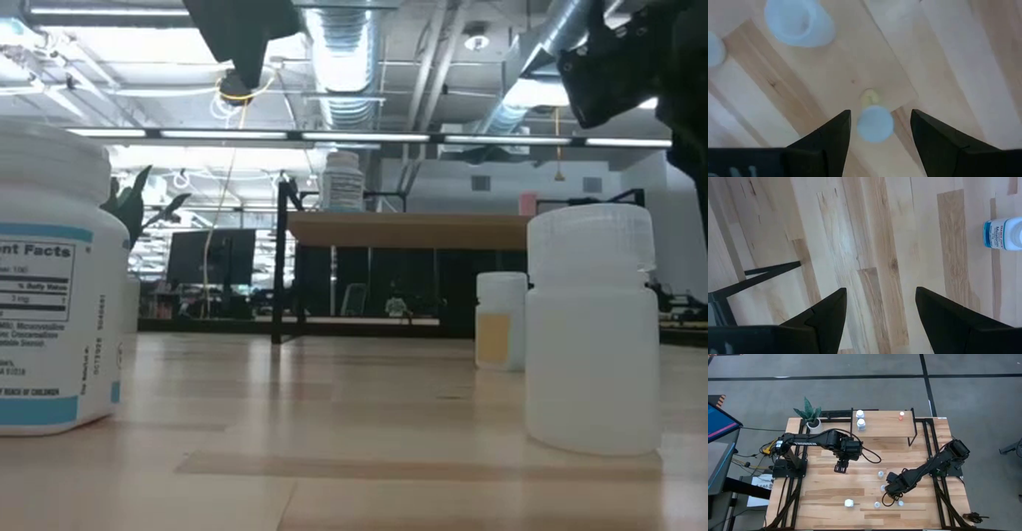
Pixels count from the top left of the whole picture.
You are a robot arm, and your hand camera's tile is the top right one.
What's the horizontal offset of the pale cap located at 875,123 from the tool tip in this view? Answer: 0.005 metres to the left.
